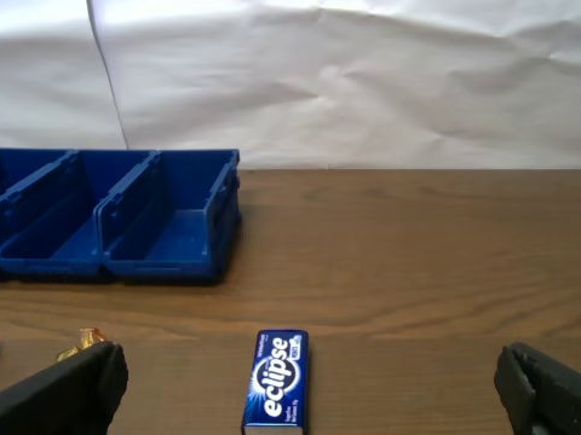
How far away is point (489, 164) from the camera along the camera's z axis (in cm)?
59.8

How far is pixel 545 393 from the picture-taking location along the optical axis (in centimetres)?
7.8

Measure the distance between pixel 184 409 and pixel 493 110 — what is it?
0.543 meters

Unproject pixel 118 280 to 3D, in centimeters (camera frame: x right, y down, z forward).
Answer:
(-16.8, 6.2, 39.8)

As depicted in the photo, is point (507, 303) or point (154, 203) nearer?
point (507, 303)

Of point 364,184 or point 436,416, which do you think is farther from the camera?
point 364,184

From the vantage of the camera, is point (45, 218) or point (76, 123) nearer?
point (45, 218)

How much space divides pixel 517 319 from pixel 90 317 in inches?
14.63

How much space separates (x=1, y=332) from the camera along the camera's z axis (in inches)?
13.59

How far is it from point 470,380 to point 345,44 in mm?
427

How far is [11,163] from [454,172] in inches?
23.43

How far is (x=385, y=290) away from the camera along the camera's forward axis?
36.9 centimetres

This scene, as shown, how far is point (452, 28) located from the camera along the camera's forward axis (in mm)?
502

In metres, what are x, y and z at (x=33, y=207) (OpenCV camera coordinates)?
(-0.255, -0.010, 0.410)

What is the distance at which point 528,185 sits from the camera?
1.801 ft

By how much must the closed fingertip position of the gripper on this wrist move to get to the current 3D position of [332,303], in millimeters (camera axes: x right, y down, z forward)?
(31, 47, 257)

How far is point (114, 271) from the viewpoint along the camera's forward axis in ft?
1.206

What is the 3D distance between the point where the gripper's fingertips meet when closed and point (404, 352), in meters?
0.233

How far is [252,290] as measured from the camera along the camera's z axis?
14.88 inches

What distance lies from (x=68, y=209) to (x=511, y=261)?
0.490 m

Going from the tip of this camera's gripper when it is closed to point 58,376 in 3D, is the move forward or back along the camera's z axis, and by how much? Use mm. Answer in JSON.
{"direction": "back", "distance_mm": 23}

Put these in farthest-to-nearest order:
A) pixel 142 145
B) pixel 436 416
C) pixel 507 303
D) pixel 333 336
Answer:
pixel 142 145 > pixel 507 303 > pixel 333 336 > pixel 436 416

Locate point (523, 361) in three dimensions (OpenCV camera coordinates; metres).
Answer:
(0.053, 0.033, 0.086)

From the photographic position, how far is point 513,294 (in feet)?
1.166

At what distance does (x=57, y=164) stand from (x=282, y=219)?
254mm

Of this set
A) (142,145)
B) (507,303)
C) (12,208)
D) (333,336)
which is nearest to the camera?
(333,336)

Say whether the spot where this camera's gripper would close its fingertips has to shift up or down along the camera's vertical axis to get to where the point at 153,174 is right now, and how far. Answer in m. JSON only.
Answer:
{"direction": "up", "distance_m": 0.079}
